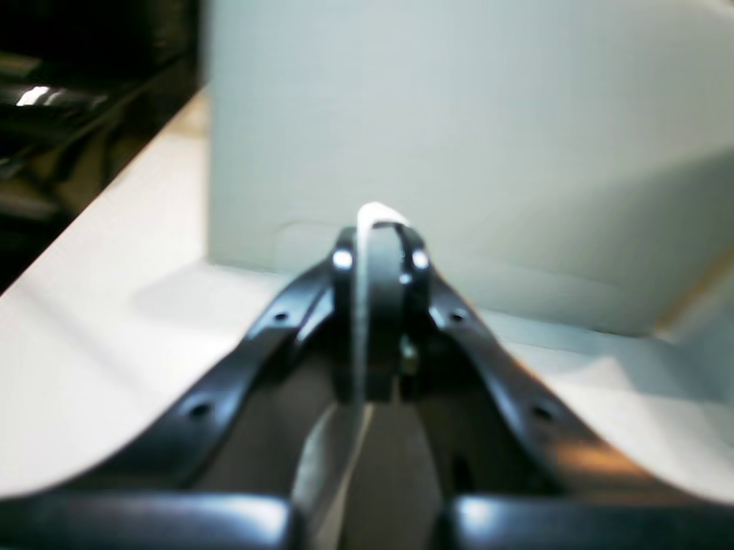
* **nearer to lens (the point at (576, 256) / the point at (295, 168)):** the point at (295, 168)
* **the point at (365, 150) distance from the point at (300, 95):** 9.5 cm
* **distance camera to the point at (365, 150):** 50.3 cm
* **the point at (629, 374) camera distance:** 65.2 cm
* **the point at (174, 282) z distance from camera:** 58.6 cm
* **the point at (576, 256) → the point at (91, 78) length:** 90.8 cm
